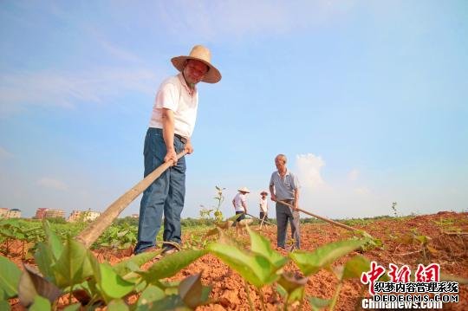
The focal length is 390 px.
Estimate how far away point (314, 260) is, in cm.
139.8
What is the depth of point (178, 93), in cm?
333.9
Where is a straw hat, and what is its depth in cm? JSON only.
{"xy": [201, 57], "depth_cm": 355.5}
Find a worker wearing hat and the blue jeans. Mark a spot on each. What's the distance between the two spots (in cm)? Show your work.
Worker wearing hat: at (172, 144), depth: about 314.1 cm
Blue jeans: at (161, 193), depth: about 320.5 cm
Offset in the image plane: about 41.4 cm
Depth offset = 320.5 - 314.1 = 6.4 cm
Straight-line distance = sqrt(offset in the image plane^2 + depth offset^2) = sqrt(41.4^2 + 6.4^2) = 41.9 cm
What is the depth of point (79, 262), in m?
1.373
